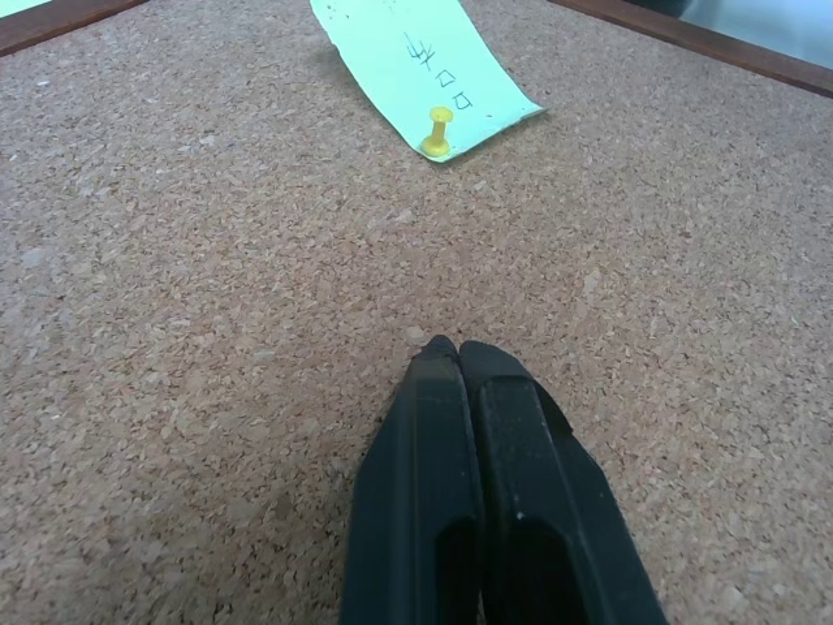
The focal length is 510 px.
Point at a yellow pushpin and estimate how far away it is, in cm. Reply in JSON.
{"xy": [435, 146], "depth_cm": 14.5}
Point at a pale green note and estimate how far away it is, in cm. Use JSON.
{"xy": [418, 57], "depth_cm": 16.3}
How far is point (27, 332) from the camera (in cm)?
10.2
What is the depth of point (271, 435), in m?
0.094
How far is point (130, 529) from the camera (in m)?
0.083
